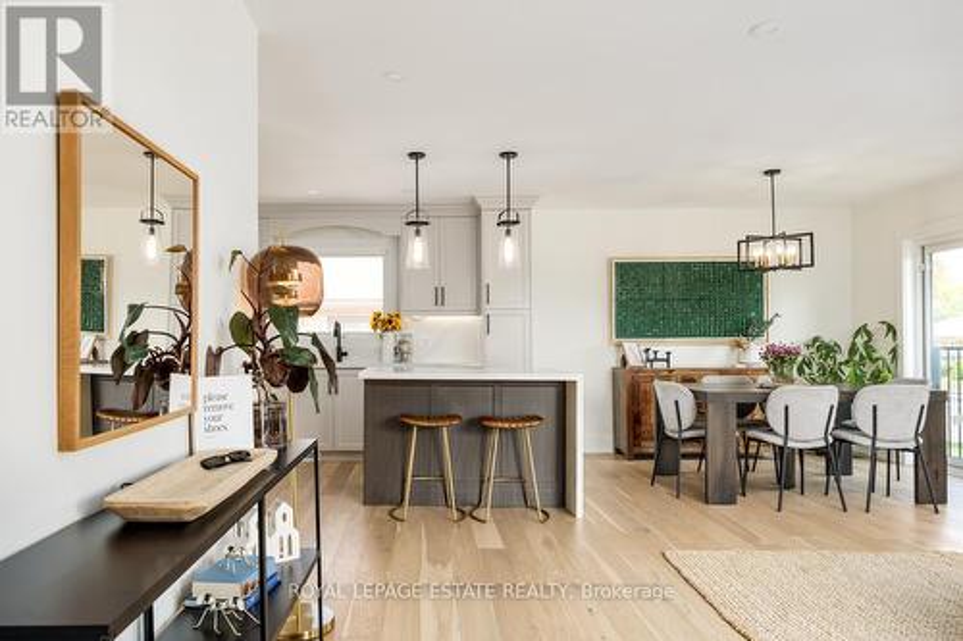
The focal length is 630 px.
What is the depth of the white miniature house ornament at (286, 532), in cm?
231.8
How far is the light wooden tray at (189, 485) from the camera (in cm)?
137.3
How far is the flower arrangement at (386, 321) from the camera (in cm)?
501.2
